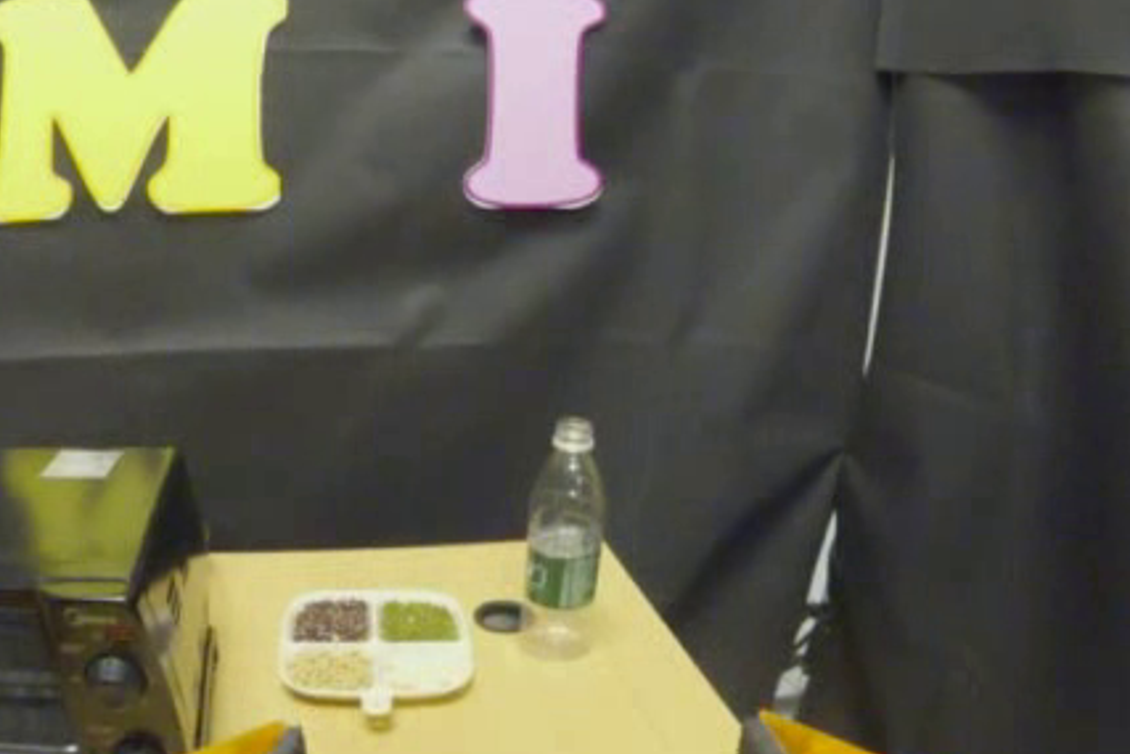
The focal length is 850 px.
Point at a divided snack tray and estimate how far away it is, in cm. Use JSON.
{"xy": [347, 652], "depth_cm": 64.0}
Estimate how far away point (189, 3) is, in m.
0.80
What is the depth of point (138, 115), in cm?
82.6
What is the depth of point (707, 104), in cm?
95.3
